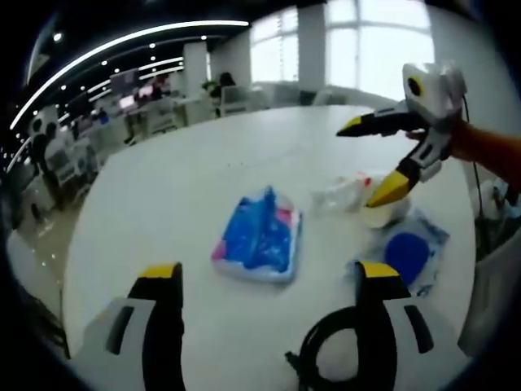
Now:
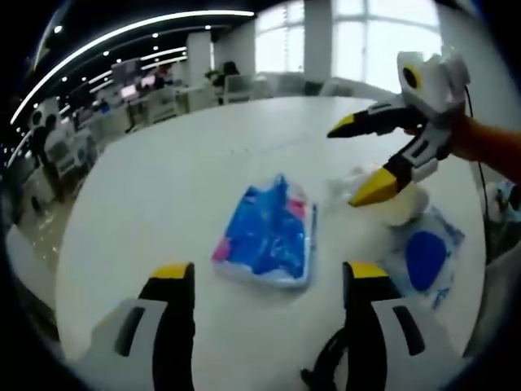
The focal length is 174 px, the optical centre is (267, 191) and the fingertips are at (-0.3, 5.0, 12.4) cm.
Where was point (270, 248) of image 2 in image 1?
[260, 248]
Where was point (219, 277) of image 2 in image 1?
[217, 273]
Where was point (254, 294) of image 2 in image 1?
[247, 287]
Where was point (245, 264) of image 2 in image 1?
[240, 261]
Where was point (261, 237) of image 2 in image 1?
[253, 239]
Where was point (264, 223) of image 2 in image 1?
[255, 228]
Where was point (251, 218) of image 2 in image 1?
[244, 224]
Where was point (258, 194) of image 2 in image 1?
[250, 203]
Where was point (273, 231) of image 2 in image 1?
[262, 235]
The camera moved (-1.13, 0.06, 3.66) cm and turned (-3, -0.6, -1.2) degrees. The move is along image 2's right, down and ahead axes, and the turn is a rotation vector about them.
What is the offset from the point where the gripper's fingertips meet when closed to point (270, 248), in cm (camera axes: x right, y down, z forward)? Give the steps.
Match in image 1: (260, 248)
Lens distortion: too large to triangulate
Depth: about 16.1 cm
Right of the camera = (x - centre x) * depth / focal length = (270 - 267) * 16.1 / 174 = 0.3 cm
Down from the camera = (y - centre y) * depth / focal length = (248 - 191) * 16.1 / 174 = 5.3 cm
From the fingertips = (right, down, depth) - fingertips = (0.3, 5.3, 16.1) - (-0.3, 5.0, 12.4) = (0.6, 0.3, 3.7) cm
Would the fingertips close on that exact spot? no
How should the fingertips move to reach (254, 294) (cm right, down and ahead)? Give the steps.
Match in image 1: (247, 287)
Lens distortion: noticeable, but triangulation still works here
Corrected for the turn = (247, 287) rotated by (3, 0.6, 1.2) degrees = (247, 275)
Shift in y = 275 - 294 = -19 px
Pixels from centre = 275 - 191 = 84 px
Depth = (focal length * move down - pixels from centre * move ahead) / shift = (174 * 0.06 - 84 * 3.66) / (-19) = (10.44 - 307.44) / (-19) = -297 / (-19) = 15.6 cm
Right of the camera: about -1.4 cm
Down from the camera: about 10.6 cm
From the fingertips = (right, down, depth) - fingertips = (-1.4, 10.6, 15.6) - (-0.3, 5.0, 12.4) = (-1.1, 5.6, 3.2) cm
Would the fingertips close on that exact spot? no
